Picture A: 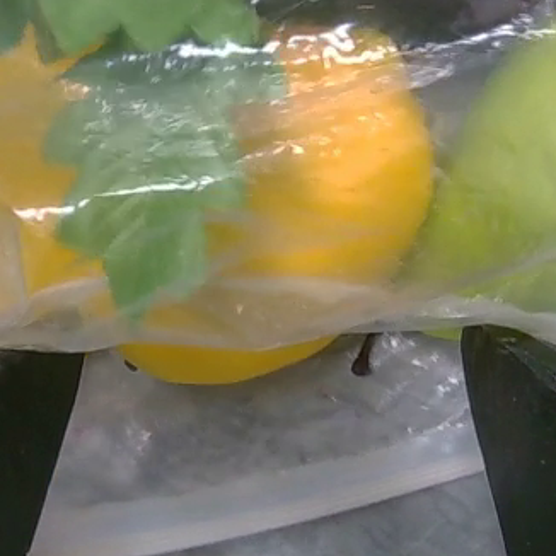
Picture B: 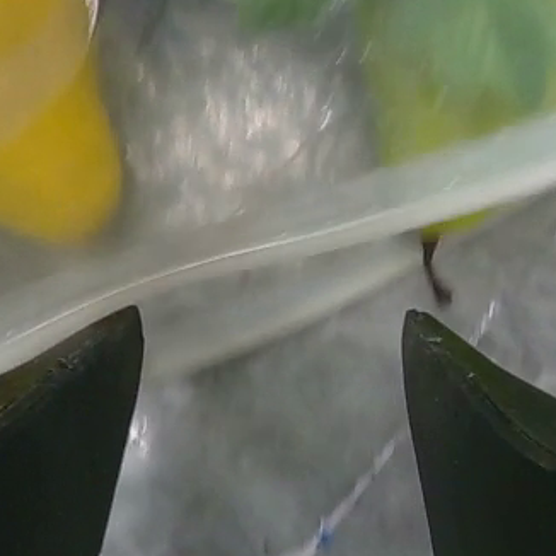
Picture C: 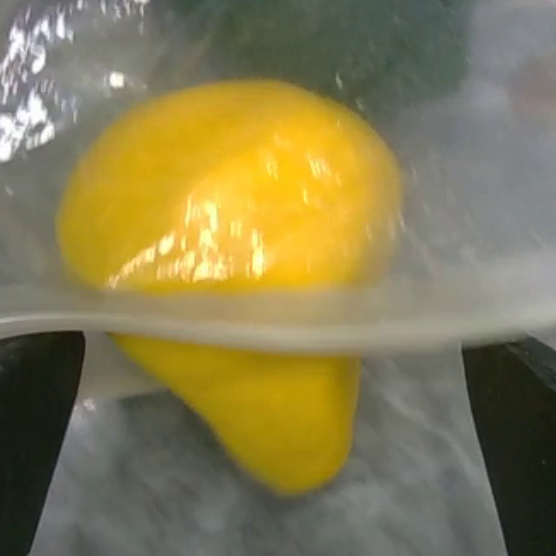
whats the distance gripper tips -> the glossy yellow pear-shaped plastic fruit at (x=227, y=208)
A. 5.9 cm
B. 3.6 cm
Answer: B
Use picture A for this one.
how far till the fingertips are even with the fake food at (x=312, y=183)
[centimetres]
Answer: 0.6 cm
